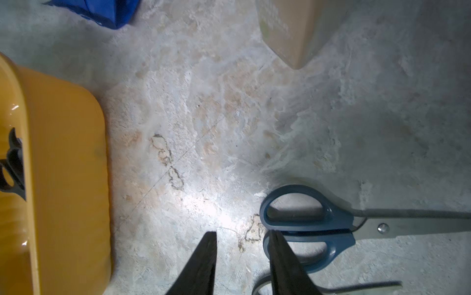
How much more must the gripper move forward for its fingers to be level with the yellow plastic tray at 54,228? (Unit: cm) -> 2.4
Estimate the left/right move needed to align the gripper with the yellow plastic tray at 54,228. (Unit: cm) -> left by 14.3
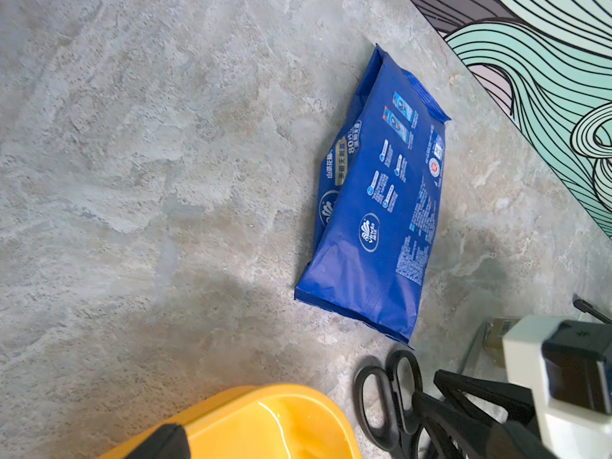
How much more must the gripper move forward for its fingers to be level with the blue wipes pack at 381,169? (Unit: cm) -> 18.7
Estimate the left/right move needed to align the gripper with the blue wipes pack at 381,169. (Unit: cm) -> right by 3.3
